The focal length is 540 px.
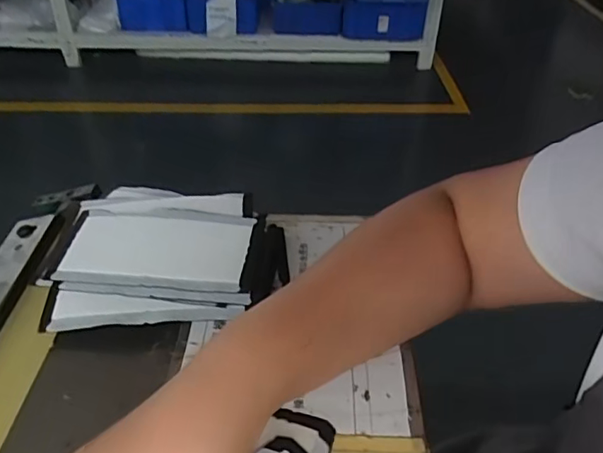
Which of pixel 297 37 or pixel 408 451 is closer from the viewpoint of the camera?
pixel 408 451

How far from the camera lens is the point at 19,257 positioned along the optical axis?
41.9 cm

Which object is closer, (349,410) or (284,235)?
(349,410)

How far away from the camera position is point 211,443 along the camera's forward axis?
219 mm

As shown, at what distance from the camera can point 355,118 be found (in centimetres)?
260.4

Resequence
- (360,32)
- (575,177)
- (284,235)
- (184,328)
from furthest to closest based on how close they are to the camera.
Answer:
(360,32) → (284,235) → (184,328) → (575,177)

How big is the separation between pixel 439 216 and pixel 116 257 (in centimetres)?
22.4

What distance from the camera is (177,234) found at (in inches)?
15.55

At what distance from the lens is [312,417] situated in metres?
0.323

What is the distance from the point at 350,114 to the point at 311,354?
2373 millimetres

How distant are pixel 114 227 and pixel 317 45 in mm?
2620

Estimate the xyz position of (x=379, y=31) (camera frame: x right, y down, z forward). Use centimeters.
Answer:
(39.2, -97.1, 268.6)

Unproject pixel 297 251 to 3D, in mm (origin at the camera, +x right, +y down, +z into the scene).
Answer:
(-3, 21, 446)

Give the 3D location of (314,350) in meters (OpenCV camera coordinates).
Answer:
(0.007, 0.060, 0.262)

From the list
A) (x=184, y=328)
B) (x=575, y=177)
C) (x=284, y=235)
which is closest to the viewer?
(x=575, y=177)

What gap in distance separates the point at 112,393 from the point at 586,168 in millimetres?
301

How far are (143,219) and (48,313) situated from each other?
3.64 inches

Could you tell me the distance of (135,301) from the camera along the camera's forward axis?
368 mm

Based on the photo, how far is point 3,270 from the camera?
41.3 centimetres

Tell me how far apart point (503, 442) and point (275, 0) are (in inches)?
105.36

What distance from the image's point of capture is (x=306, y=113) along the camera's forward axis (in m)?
2.518

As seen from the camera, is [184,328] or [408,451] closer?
[408,451]

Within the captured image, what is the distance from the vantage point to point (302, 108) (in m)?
2.498
